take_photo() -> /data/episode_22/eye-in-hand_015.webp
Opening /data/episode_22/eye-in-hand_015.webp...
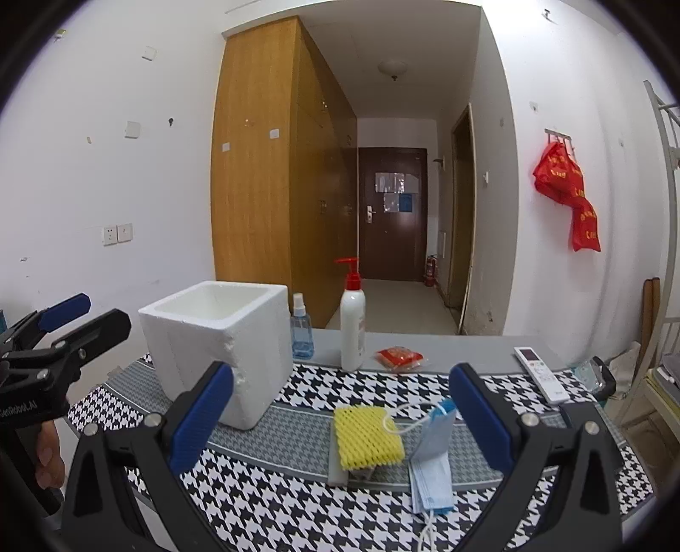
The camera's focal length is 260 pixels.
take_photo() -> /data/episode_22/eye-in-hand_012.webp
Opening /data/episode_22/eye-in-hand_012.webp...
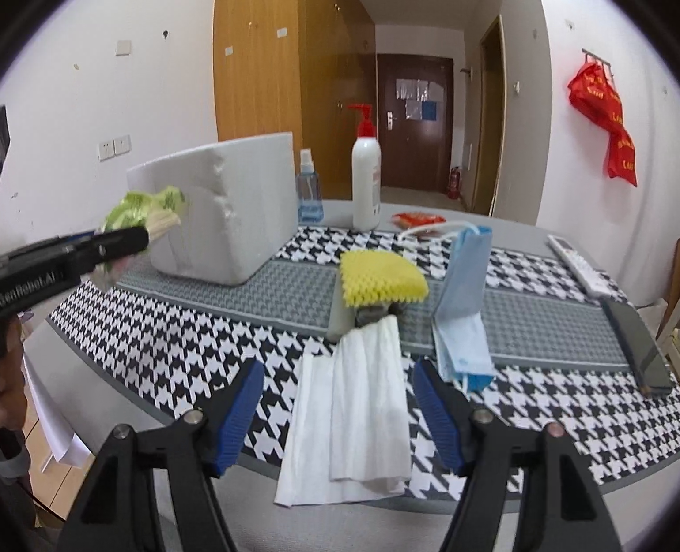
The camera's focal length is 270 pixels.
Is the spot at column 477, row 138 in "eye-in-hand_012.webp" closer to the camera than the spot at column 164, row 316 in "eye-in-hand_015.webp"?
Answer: no
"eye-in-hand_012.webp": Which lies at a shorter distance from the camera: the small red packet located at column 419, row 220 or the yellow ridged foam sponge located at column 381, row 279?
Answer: the yellow ridged foam sponge
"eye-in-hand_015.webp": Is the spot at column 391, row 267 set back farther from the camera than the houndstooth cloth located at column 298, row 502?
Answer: yes
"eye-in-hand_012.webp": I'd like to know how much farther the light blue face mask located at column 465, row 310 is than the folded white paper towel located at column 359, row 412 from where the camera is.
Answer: 7.7 centimeters
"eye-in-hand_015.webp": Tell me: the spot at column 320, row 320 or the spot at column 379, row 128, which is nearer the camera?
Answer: the spot at column 320, row 320
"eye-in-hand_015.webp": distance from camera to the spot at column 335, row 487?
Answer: 22.6 centimeters
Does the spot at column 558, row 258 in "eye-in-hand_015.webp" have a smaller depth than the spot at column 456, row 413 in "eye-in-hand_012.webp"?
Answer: no
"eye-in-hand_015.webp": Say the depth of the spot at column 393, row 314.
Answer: 270.7 centimeters
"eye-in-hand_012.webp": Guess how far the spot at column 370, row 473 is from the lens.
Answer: 11.7 centimeters
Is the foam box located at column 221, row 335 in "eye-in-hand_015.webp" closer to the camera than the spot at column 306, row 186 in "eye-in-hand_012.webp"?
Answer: yes
